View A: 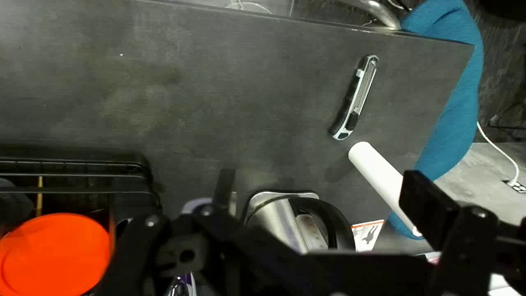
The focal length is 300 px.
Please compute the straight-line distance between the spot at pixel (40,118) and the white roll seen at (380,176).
55.2 centimetres
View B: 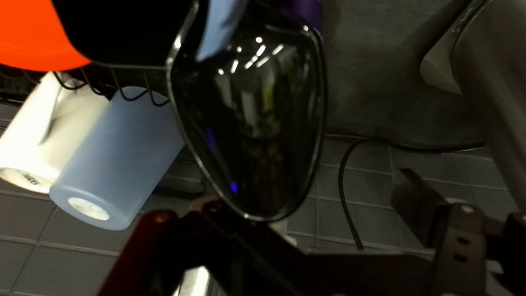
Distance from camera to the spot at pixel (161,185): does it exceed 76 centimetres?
no
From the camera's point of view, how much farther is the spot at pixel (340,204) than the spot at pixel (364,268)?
27.5 centimetres
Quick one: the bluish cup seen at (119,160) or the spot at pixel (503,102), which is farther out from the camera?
the bluish cup seen at (119,160)
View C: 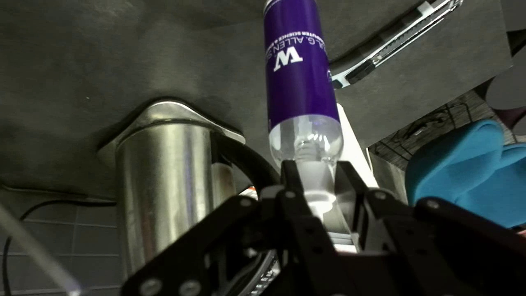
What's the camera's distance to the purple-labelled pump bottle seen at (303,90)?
18.5 centimetres
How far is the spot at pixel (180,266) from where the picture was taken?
8.5 centimetres
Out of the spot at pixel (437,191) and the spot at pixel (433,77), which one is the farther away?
the spot at pixel (437,191)
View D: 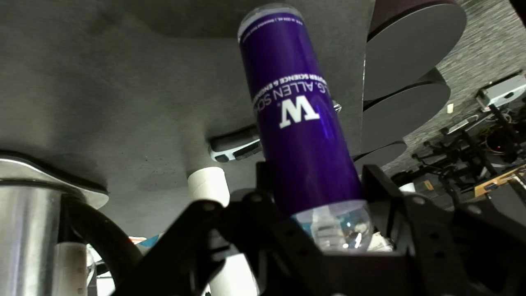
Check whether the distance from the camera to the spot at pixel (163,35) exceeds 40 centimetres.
no
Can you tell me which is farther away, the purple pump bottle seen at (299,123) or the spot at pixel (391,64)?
the spot at pixel (391,64)
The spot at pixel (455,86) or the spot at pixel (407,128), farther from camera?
the spot at pixel (455,86)
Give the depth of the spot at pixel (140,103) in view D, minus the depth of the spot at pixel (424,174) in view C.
-161.2 centimetres
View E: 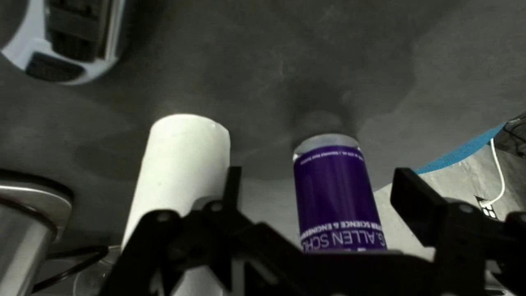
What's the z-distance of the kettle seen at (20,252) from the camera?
24.0 centimetres
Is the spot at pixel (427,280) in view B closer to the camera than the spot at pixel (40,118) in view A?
yes
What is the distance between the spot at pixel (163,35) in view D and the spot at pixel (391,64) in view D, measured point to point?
119.2 centimetres
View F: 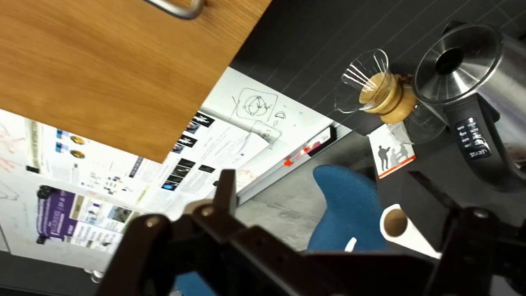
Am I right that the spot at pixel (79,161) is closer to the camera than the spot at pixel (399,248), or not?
no
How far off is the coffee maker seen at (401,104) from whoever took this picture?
63.1 centimetres
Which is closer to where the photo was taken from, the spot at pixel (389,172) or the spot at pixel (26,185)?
the spot at pixel (389,172)
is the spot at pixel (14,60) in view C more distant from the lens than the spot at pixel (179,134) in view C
no
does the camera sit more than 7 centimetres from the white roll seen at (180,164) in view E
yes
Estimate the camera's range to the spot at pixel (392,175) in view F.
72.4 centimetres
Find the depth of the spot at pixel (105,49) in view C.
28.8 centimetres
